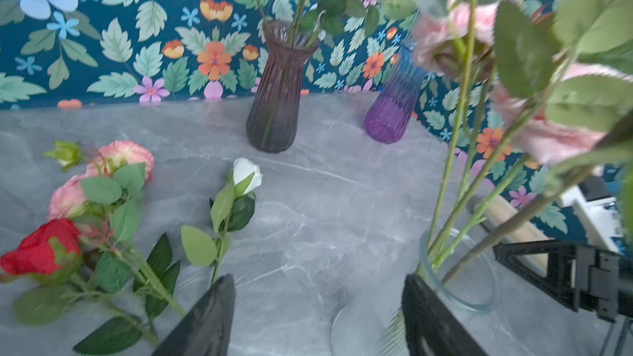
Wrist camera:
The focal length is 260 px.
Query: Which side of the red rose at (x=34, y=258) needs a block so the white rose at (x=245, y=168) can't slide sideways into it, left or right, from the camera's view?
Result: right
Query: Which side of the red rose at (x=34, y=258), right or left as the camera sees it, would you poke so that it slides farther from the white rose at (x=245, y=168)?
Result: right
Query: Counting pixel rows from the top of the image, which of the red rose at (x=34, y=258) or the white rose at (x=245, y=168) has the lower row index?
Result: the white rose
